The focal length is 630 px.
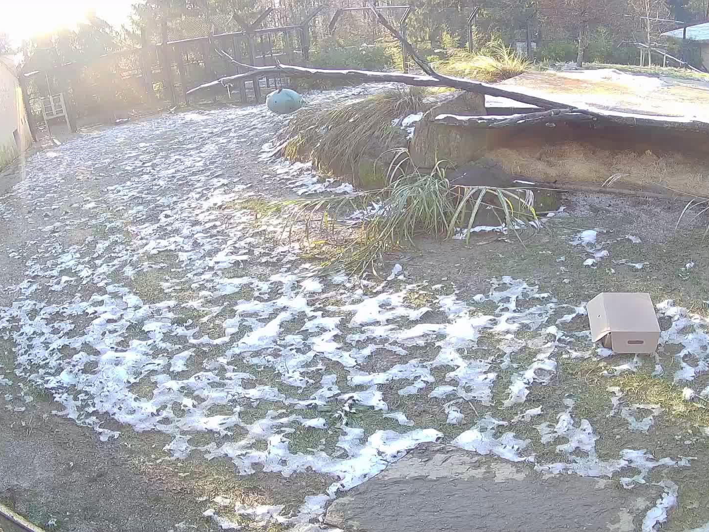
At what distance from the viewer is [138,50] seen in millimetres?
12140

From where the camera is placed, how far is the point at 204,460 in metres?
2.92

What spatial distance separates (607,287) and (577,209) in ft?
3.68

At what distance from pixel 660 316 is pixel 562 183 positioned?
1.86 m

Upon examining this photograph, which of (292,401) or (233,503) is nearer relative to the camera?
(233,503)

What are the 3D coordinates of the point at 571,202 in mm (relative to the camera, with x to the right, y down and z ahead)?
(1694, -497, 4841)

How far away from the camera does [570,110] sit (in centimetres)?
464

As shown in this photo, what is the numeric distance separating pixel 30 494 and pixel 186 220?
10.6ft

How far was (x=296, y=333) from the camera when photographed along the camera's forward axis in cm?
380

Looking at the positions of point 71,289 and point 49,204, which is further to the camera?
point 49,204

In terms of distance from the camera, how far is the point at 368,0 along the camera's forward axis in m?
16.4

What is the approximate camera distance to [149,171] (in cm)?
754

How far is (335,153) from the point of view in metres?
6.31

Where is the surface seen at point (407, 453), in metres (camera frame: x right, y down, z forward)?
(0.24, 0.83, 2.79)

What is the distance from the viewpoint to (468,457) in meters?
2.73

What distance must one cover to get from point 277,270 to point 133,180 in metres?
3.48

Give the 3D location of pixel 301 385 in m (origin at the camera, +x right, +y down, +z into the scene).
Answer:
(-0.28, 0.63, 3.33)

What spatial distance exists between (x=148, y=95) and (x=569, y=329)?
10836 millimetres

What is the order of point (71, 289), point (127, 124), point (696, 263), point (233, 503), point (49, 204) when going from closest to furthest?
1. point (233, 503)
2. point (696, 263)
3. point (71, 289)
4. point (49, 204)
5. point (127, 124)

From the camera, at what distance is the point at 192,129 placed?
9.60 metres

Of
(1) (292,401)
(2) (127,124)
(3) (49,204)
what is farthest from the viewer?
(2) (127,124)

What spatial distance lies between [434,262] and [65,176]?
5585mm
